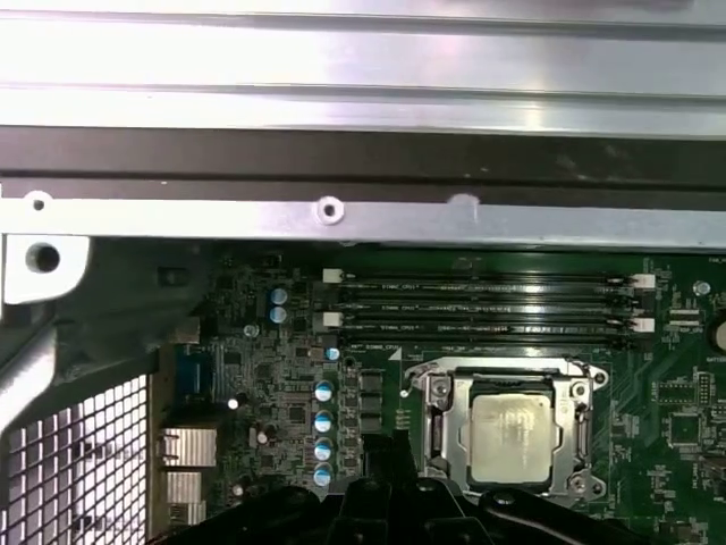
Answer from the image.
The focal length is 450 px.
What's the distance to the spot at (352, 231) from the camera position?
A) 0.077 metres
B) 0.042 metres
A) 0.077 metres
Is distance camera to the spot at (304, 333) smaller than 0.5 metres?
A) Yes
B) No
A) Yes
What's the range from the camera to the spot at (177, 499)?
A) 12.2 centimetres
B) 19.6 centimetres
B) 19.6 centimetres
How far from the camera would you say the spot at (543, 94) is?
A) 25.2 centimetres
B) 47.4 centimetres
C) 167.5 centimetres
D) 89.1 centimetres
A) 25.2 centimetres
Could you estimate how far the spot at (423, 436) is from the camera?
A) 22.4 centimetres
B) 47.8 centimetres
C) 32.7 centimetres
A) 22.4 centimetres
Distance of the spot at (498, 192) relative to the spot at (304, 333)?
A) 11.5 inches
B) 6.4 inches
B) 6.4 inches
